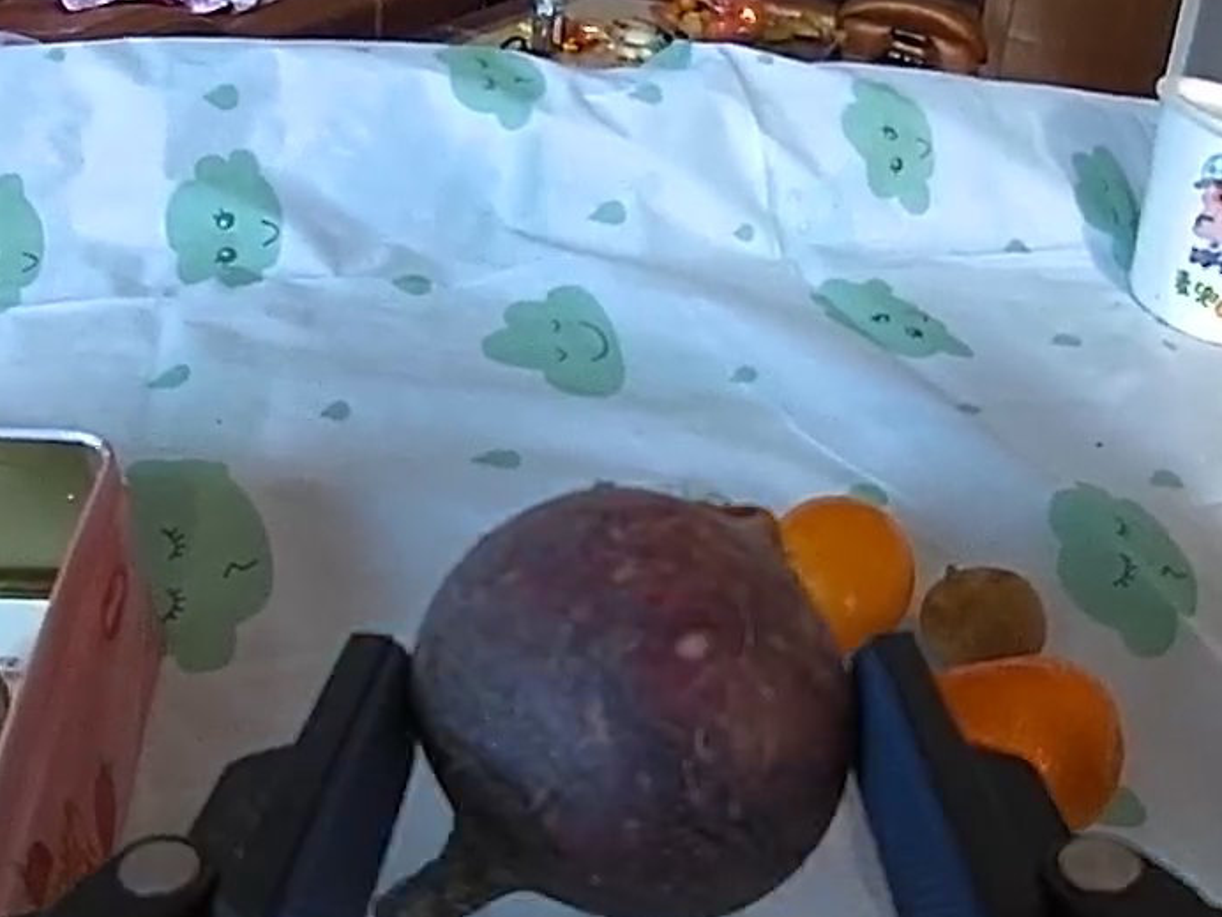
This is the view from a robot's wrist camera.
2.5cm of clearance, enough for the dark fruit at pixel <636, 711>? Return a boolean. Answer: false
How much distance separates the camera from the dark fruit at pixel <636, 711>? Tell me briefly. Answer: Seen from the camera, the dark fruit at pixel <636, 711> lies at a depth of 9.7cm.
